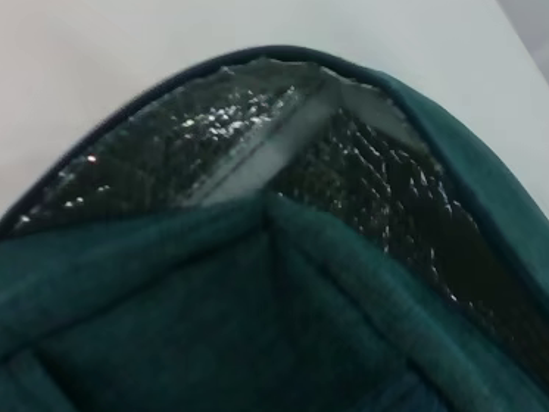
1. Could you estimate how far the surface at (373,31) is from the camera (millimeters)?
641 millimeters, roughly.
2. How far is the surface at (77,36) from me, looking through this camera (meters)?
The camera is 0.418 meters from the surface at (77,36).
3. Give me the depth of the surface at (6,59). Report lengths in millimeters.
Depth: 379 millimeters.
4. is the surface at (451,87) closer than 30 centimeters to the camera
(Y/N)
N
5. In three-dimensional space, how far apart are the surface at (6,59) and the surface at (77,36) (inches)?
1.8 inches
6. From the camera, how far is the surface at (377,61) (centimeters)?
Roughly 62.4 centimeters.
